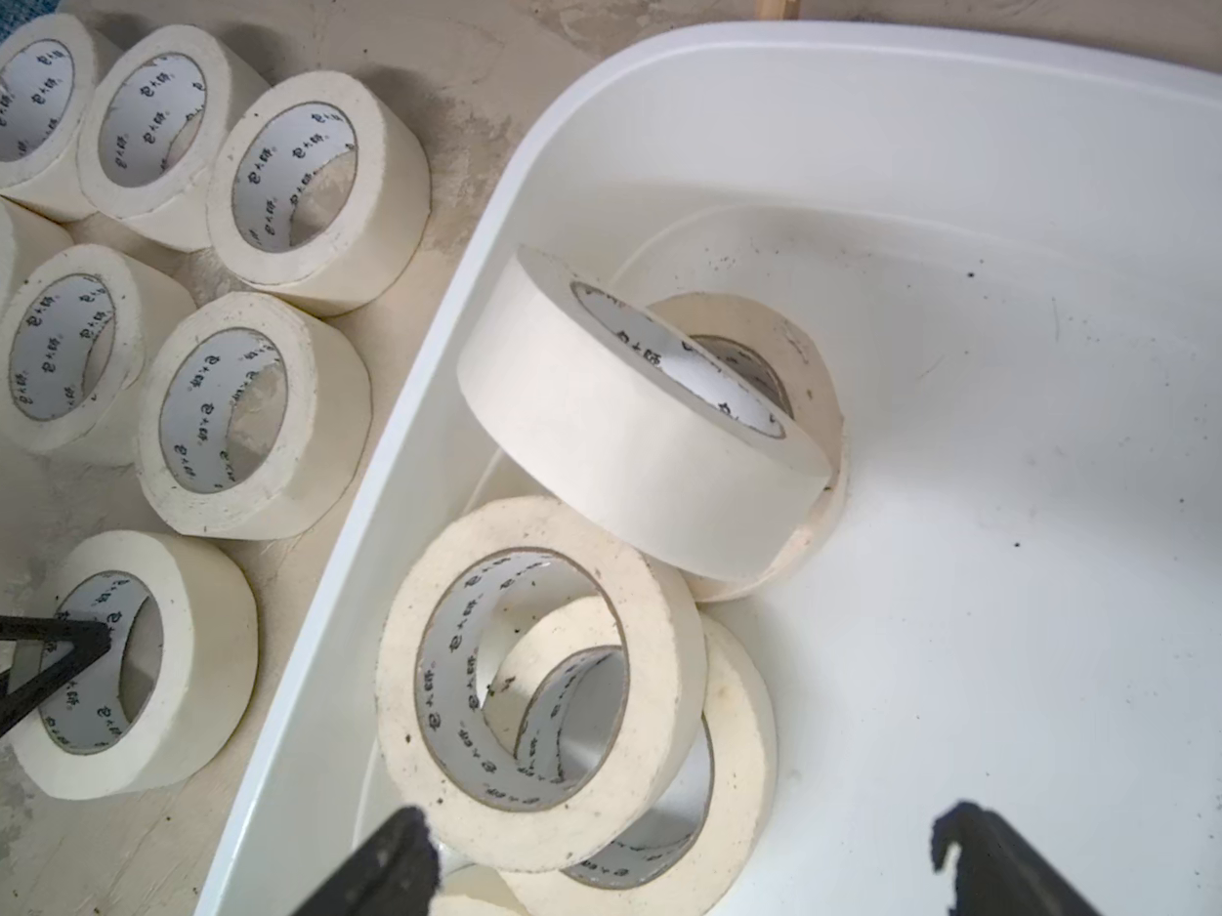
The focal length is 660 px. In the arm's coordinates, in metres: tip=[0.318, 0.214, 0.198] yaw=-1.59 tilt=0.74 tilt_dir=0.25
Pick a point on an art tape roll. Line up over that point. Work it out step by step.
Art tape roll: at (622, 417)
Going straight down, the gripper lands at: (804, 729)
Offset right in the picture ~ -0.030 m
Offset up in the picture ~ 0.078 m
Picture right, in the arm's axes = (cos(yaw), sin(yaw)) = (cos(-1.59), sin(-1.59)) = (-0.019, -1.000)
Picture up, in the arm's axes = (-sin(yaw), cos(yaw)) = (1.000, -0.019)
Move = offset right * picture right + offset up * picture up = -0.030 * (-0.019, -1.000) + 0.078 * (1.000, -0.019) = (0.079, 0.029) m
Target = tip + move = (0.318, 0.214) + (0.079, 0.029) = (0.397, 0.243) m
Distance to move = sqrt(0.079**2 + 0.029**2) = 0.084 m
Lined up before the move (within 0.02 m)? 0.084 >= 0.02, so no
